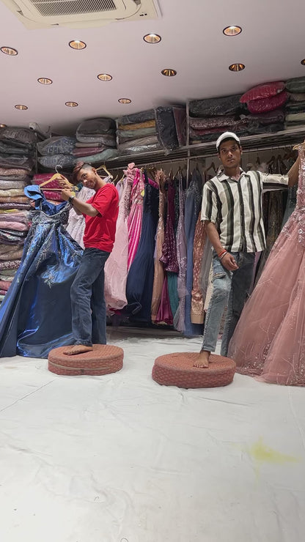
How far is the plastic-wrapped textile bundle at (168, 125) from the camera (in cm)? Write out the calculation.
Edges: (162, 106), (169, 150)
Physical span ≈ 39.5 cm
Apparent span = √((169 − 162)² + (150 − 106)²) = 45 px
Focal length ≈ 400 px
Depth = focal length × physical span / apparent span = 400 × 39.5 / 45 = 351.1 cm
